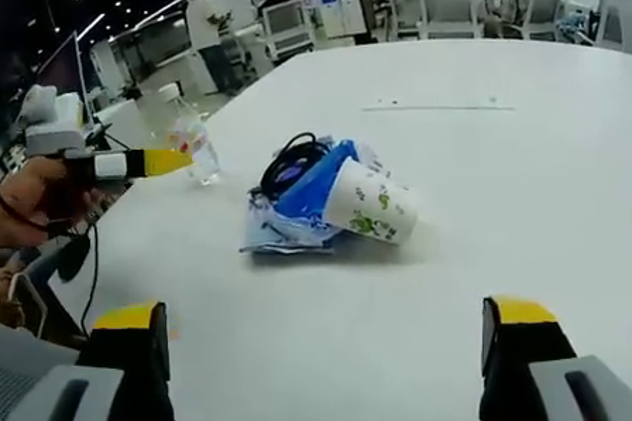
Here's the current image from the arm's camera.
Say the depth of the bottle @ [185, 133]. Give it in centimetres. It's 42.6 centimetres away.
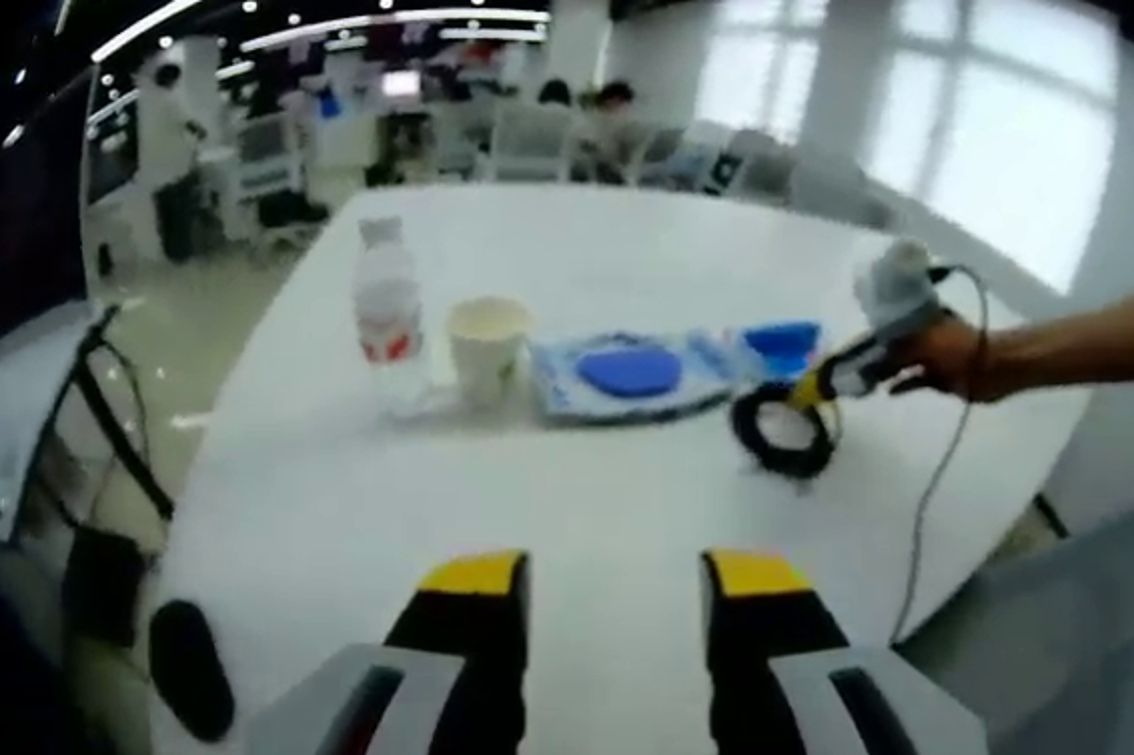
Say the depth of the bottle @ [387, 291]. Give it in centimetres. It's 27.0 centimetres away.
